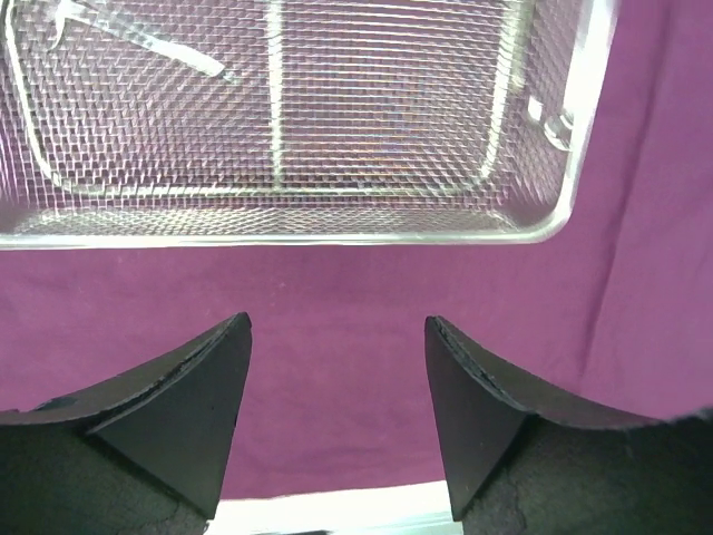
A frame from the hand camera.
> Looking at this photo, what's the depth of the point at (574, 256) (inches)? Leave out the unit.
14.4
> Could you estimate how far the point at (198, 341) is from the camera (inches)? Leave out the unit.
4.5
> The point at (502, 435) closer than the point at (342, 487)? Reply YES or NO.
YES
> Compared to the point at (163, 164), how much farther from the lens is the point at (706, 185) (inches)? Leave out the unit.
3.0
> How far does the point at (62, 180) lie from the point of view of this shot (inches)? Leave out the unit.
11.0
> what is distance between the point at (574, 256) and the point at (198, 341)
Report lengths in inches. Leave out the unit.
13.3
